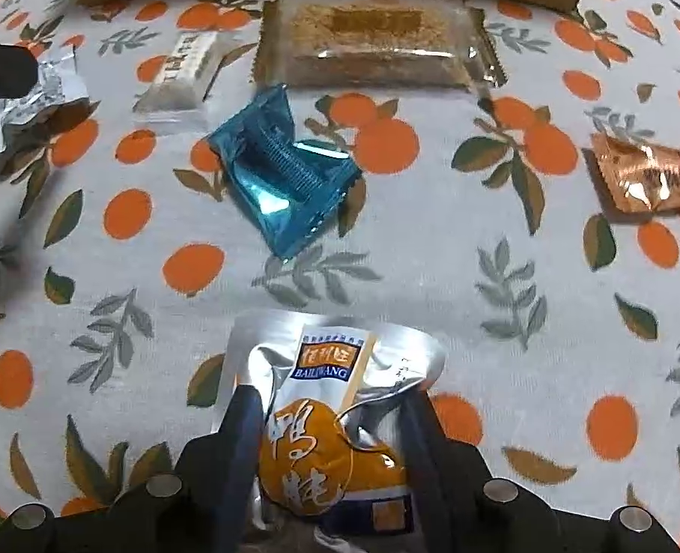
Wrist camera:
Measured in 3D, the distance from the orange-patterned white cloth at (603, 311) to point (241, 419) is twelve centimetres.
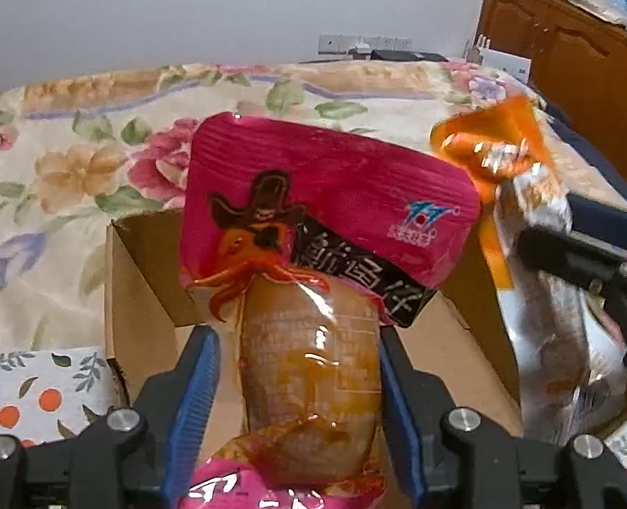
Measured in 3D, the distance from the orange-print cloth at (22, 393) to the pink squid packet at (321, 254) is thirty-two centimetres.
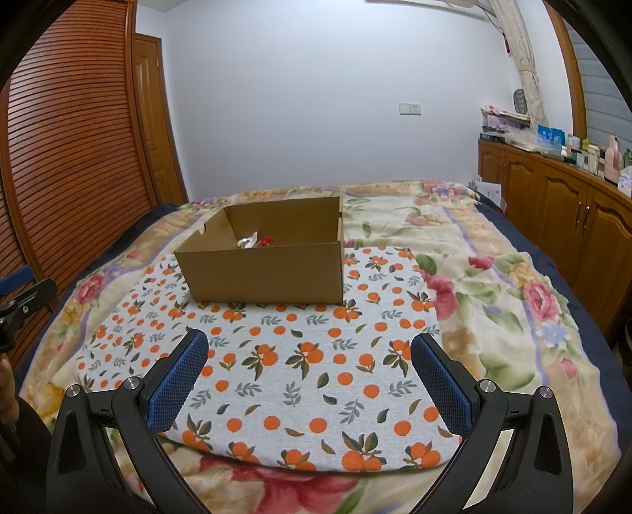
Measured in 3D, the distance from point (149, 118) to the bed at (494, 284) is two hundred thirty centimetres.
